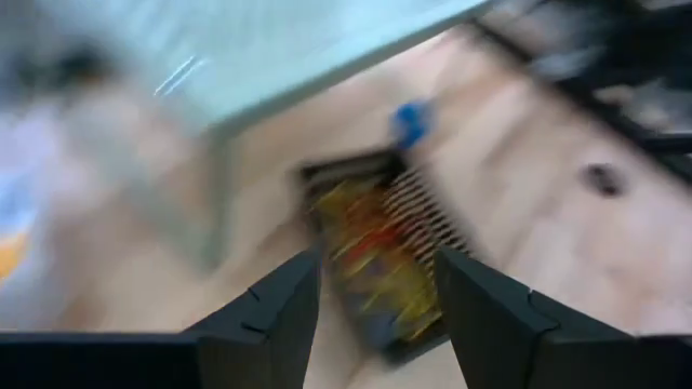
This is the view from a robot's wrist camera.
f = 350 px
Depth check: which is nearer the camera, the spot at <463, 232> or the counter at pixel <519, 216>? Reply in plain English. Going with the spot at <463, 232>.
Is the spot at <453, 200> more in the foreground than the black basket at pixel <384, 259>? No.
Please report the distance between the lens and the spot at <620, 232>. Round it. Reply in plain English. About 42 centimeters from the camera.
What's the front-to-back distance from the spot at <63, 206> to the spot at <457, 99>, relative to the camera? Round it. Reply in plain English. by 22 centimeters
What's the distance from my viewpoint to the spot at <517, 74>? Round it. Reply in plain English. The spot at <517, 74> sits about 57 centimeters away.
